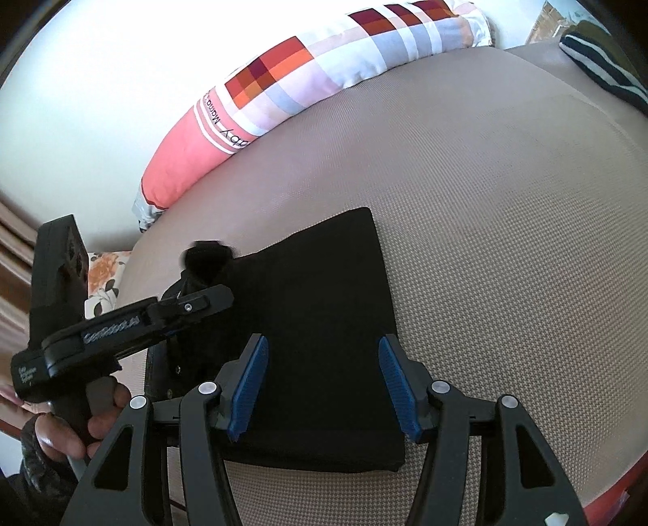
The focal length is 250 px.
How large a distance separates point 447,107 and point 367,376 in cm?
32.3

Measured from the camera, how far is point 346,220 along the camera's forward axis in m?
0.213

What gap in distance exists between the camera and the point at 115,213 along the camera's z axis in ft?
2.183

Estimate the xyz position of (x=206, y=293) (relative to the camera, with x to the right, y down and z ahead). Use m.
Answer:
(-0.083, 0.014, 0.165)

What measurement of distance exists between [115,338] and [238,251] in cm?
22.9

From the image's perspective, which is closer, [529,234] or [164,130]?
[529,234]

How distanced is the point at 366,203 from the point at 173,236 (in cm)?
44.4

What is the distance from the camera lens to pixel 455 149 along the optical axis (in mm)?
206

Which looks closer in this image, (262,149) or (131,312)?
(131,312)

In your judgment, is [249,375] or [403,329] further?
[403,329]

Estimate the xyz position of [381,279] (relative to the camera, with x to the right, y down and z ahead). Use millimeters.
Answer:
(43, 3, 180)

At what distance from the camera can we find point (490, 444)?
5.5cm

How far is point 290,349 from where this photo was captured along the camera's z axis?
0.625ft

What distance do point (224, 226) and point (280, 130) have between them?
0.227 m

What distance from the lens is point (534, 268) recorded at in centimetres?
13.1

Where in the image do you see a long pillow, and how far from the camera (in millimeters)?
(308,77), 339 millimeters

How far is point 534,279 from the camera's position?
0.128 meters

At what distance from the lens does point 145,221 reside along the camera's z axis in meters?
0.623
